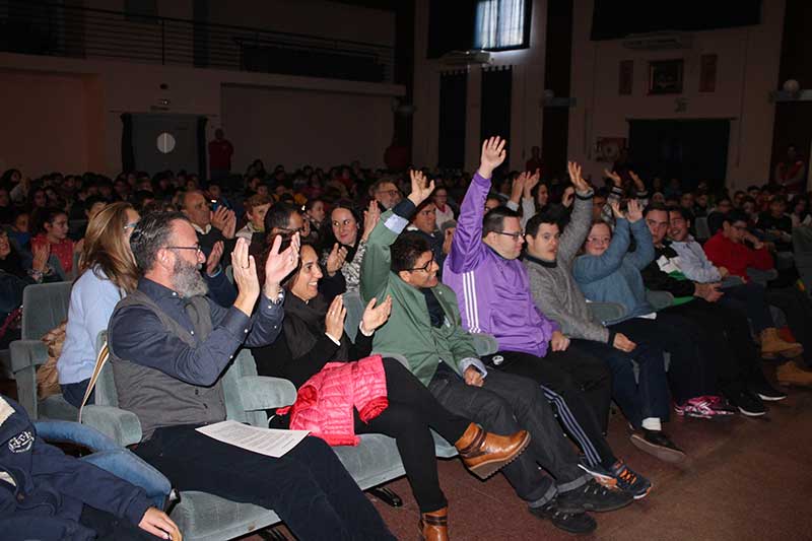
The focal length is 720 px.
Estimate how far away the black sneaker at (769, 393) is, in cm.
493.0
